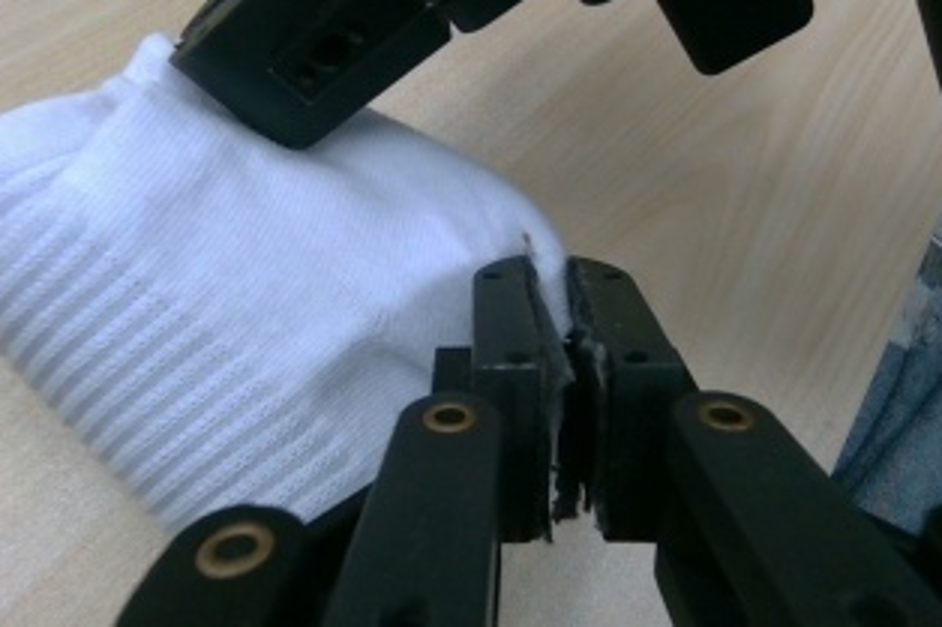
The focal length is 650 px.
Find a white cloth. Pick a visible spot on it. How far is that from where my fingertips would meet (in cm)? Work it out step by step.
Where the fingertips would meet: at (550, 310), depth ≈ 11.4 cm
White cloth: at (217, 283), depth ≈ 7.6 cm
Forward = object depth - fingertip depth = 7.6 - 11.4 = -3.8 cm
Right of the fingertips ≈ -4.2 cm
Down from the fingertips ≈ -0.6 cm
Straight-line distance = √(forward² + right² + down²) = √((-3.8)² + (-4.2)² + (-0.6)²) = 5.7 cm
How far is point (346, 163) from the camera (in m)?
0.09
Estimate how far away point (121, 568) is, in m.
0.10
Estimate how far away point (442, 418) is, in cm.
7.1
